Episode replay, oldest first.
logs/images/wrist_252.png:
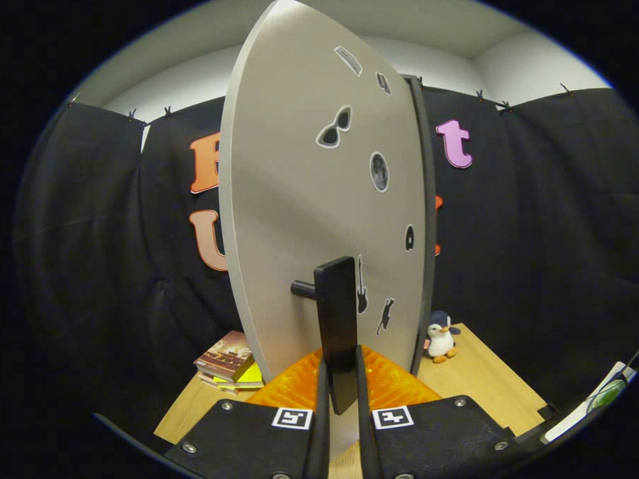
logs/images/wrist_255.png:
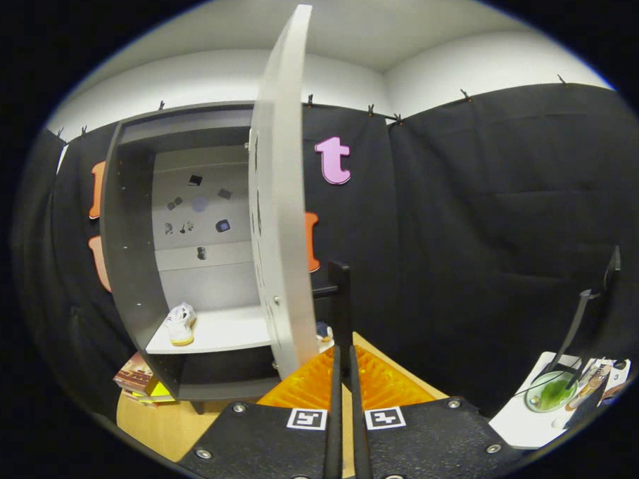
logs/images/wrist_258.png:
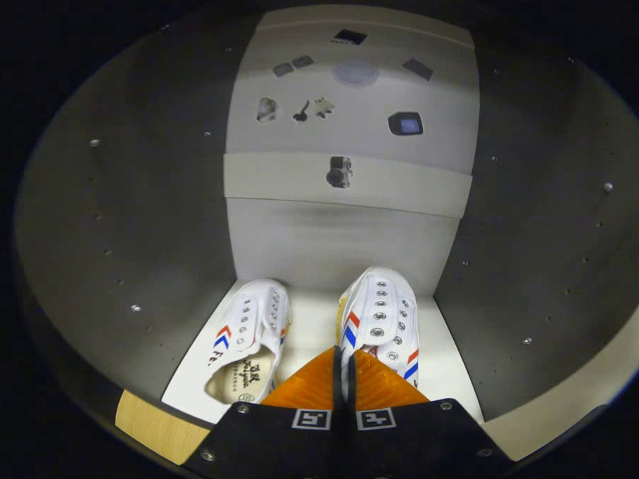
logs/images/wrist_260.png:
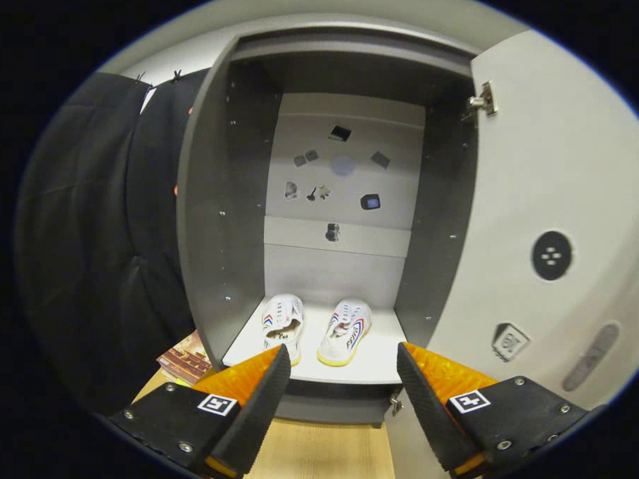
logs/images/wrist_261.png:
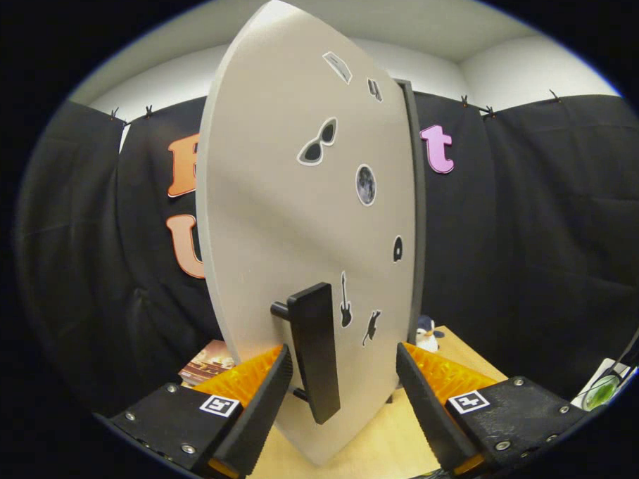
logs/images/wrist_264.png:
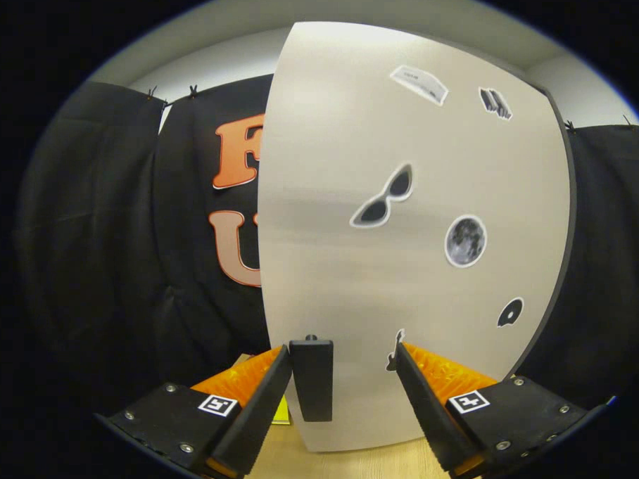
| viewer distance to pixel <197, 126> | 69.2 centimetres |
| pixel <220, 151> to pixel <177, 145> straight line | 25.0 centimetres |
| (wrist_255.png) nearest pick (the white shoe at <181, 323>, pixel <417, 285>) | The white shoe at <181, 323> |
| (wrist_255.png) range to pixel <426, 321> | 110.4 centimetres |
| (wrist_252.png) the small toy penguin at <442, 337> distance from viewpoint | 68.1 centimetres |
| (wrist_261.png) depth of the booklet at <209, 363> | 58.4 centimetres |
